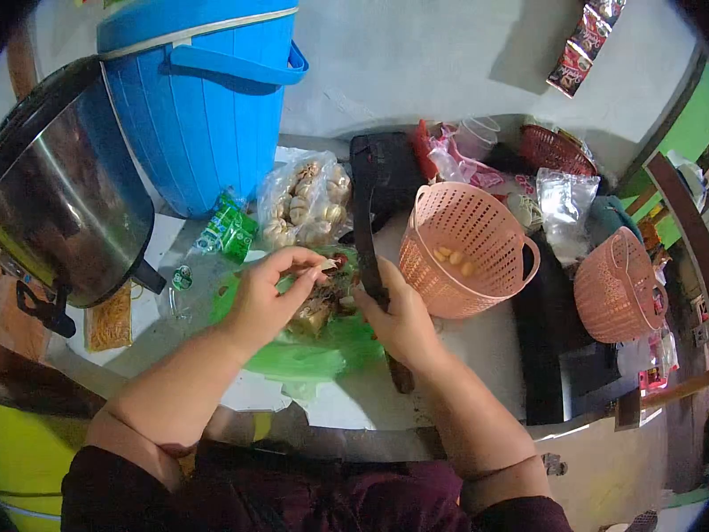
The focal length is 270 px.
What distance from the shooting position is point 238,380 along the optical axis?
1.005 ft

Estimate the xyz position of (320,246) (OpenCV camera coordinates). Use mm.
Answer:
(-49, -28, 387)

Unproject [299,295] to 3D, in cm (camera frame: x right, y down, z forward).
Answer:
(-5.7, 3.0, 27.7)

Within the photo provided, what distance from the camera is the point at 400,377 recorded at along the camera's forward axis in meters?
0.315

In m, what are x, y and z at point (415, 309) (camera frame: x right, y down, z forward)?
(0.066, 0.047, 0.288)

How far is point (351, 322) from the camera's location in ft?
1.170

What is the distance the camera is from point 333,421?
29.8cm

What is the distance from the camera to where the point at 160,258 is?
0.359 metres

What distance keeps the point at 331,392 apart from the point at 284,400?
61mm

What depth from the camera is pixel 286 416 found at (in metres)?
0.293

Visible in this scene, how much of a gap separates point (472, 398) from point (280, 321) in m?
0.235

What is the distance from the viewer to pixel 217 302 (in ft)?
1.057

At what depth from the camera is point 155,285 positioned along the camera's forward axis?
1.104 ft

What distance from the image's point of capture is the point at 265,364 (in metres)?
0.308
